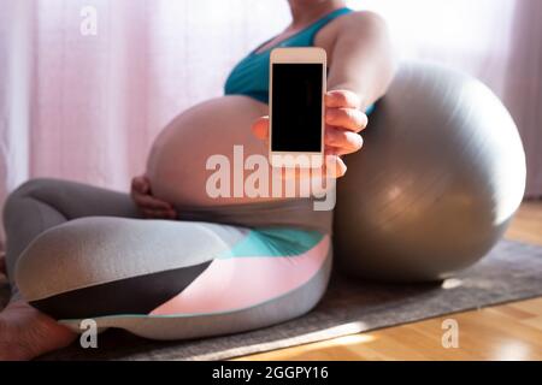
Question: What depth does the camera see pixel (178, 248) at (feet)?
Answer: 4.1 feet

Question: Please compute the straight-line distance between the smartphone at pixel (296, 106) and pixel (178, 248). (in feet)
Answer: 1.2 feet

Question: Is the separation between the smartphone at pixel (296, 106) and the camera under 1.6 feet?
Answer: no

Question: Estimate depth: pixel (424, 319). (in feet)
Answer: 4.6 feet

